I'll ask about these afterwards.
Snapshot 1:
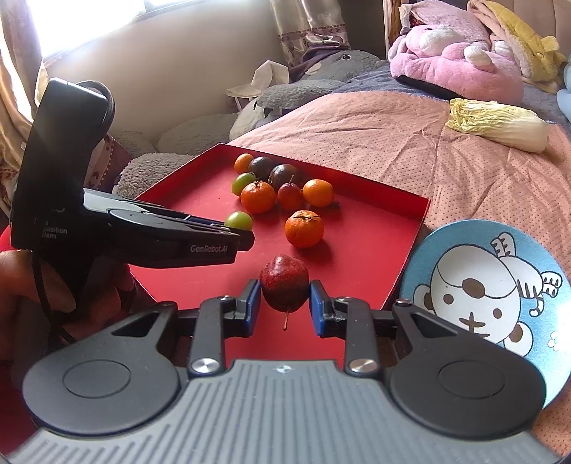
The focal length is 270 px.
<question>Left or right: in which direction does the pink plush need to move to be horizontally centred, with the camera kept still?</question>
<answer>left</answer>
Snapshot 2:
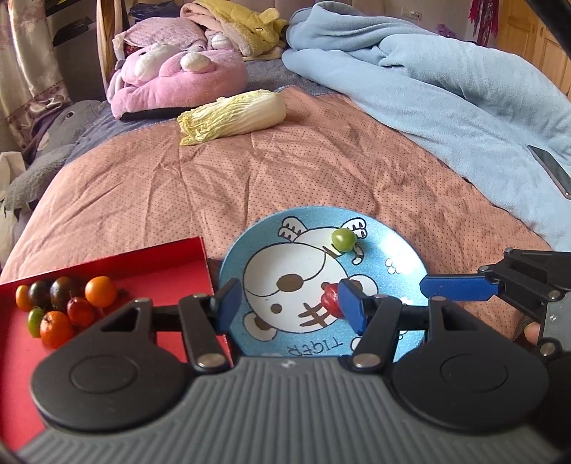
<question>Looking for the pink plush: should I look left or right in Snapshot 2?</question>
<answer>left</answer>
